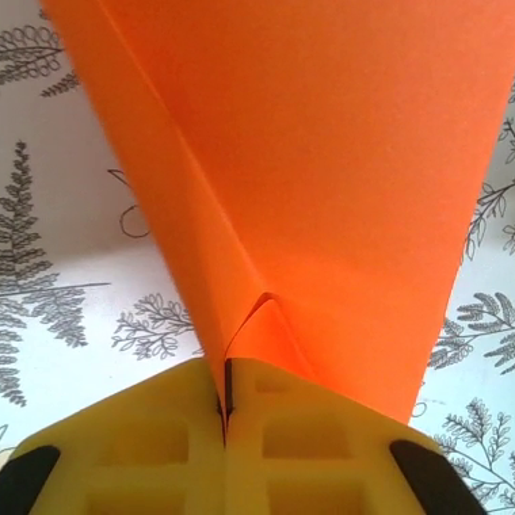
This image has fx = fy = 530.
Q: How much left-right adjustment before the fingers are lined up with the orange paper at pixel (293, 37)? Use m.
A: About 0.012 m to the right.
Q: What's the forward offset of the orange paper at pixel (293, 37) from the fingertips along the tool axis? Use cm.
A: About 3.0 cm.
